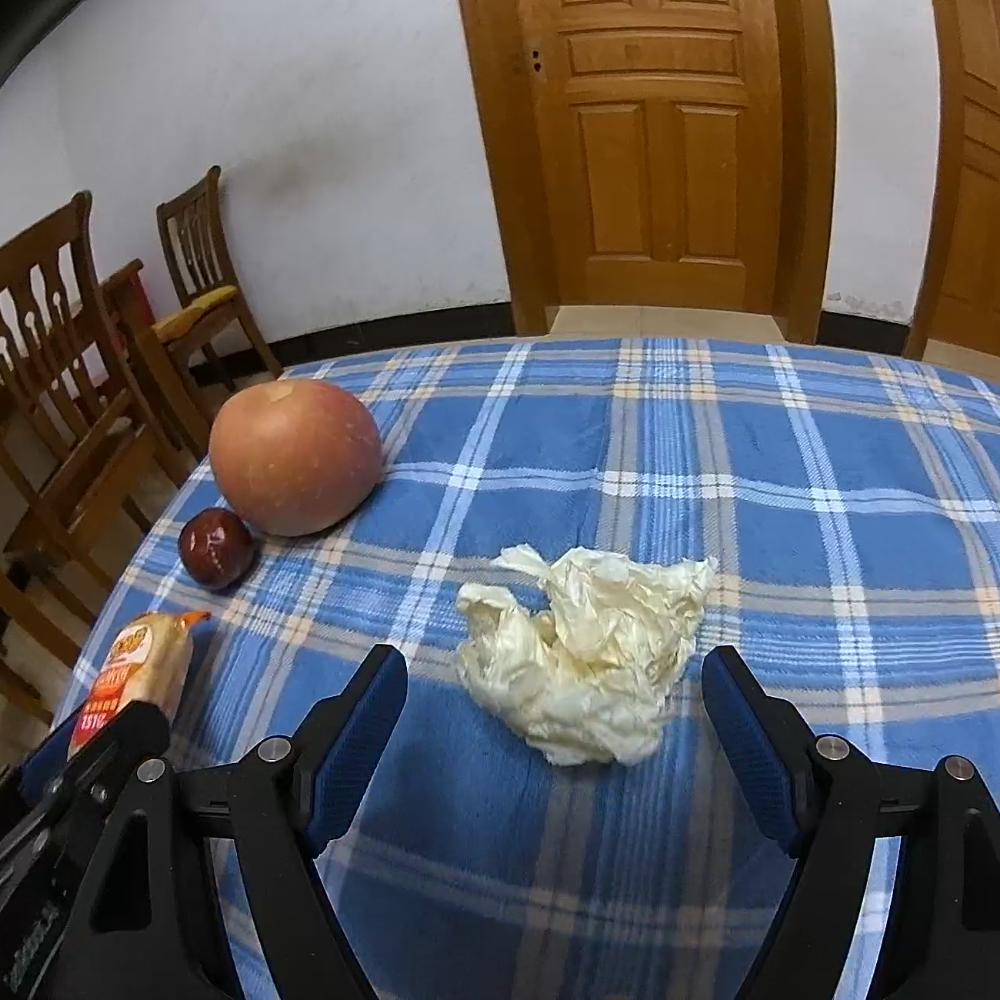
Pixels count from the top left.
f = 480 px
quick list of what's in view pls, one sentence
There's a crumpled off-white wad, a large reddish round fruit, a small dark red round item, a wrapped snack, a plaid tablecloth, black gripper parts, wooden chairs and wooden doors.
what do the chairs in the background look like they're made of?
They look like they're mostly made of wood.
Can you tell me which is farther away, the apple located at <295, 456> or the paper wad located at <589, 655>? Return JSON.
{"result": "apple"}
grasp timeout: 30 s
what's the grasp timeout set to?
The grasp timeout is set to 30 s.
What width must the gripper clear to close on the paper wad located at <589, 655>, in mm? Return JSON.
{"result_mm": 55}
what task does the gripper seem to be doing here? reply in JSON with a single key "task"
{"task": "picking up a crumpled off-white wad from a table"}
